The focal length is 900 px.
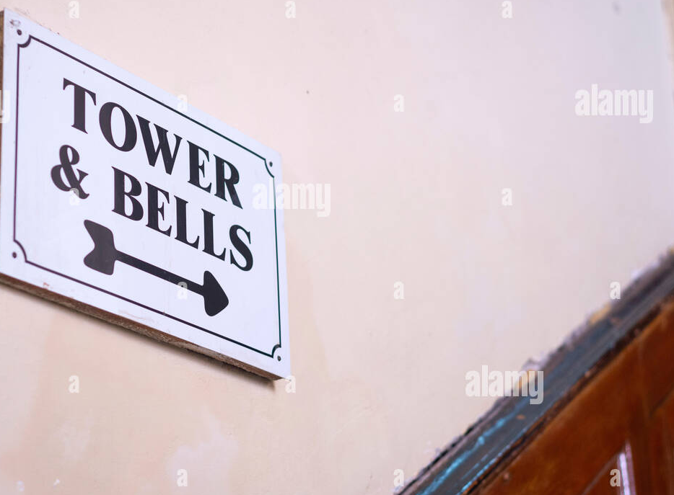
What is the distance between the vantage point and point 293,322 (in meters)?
0.97

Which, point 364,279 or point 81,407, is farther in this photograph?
point 364,279

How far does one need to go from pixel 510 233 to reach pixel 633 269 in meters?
0.34

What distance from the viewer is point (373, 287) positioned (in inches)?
42.4

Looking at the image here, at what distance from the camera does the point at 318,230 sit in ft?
3.37

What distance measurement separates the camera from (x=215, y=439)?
85 centimetres

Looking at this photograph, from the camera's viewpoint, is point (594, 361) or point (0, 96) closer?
point (0, 96)

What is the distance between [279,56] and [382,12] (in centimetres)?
23

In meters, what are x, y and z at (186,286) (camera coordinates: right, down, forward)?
(-0.14, 0.04, 0.84)

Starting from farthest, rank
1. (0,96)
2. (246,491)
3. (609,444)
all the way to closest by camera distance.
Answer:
(609,444), (246,491), (0,96)

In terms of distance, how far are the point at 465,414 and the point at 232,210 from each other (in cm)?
43

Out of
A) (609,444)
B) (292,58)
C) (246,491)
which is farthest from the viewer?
(609,444)

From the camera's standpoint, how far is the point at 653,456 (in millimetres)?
1357

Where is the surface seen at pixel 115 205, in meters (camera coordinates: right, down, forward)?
(-0.19, -0.04, 0.78)

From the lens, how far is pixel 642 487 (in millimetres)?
1313

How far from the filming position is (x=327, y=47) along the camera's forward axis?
1.11 metres

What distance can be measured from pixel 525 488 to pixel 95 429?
0.59 meters

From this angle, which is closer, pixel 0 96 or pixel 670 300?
pixel 0 96

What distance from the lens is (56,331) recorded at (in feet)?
2.42

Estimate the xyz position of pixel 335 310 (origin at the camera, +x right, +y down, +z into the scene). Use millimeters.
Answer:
(-1, 71, 1021)

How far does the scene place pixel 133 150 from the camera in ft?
2.67

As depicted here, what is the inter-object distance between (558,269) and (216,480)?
28.3 inches

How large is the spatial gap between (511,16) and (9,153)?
95 centimetres
